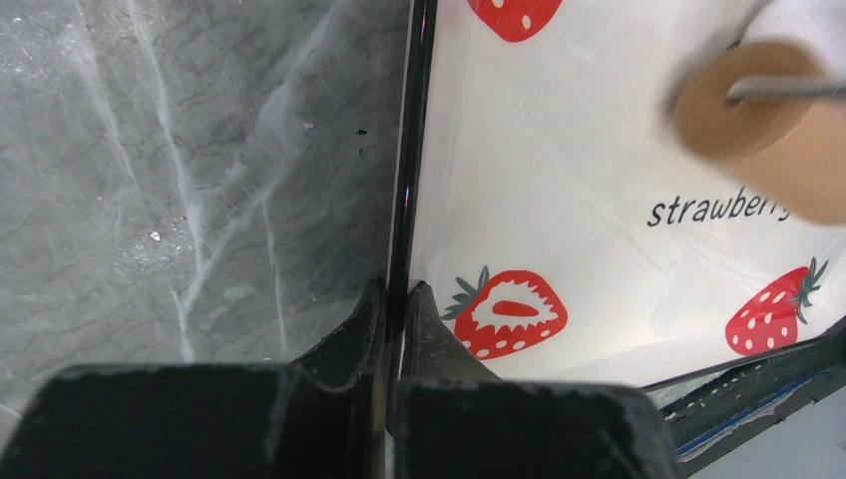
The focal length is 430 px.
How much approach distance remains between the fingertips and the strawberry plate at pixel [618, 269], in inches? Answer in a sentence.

To be level with the strawberry plate at pixel [618, 269], the gripper must still advance 1.3 in.

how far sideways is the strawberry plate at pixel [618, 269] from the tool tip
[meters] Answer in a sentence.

The side offset from the fingertips to the strawberry plate at pixel [618, 269] works out to 0.095 m to the right.

